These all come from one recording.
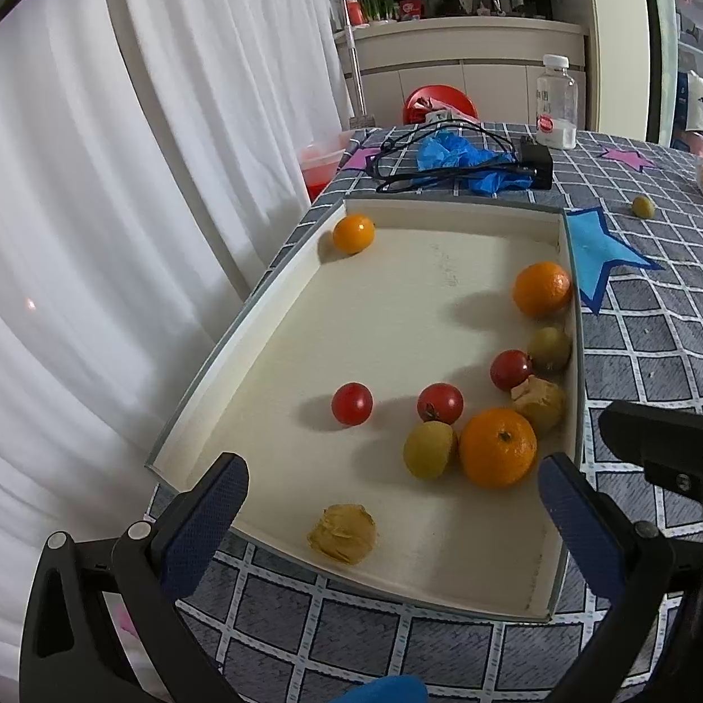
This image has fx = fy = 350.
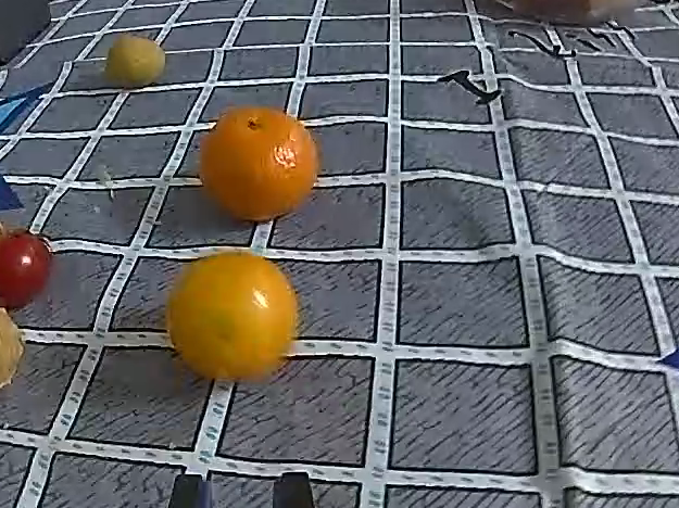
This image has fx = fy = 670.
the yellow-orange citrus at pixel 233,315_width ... 1.4in
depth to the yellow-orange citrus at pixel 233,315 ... 6.3in
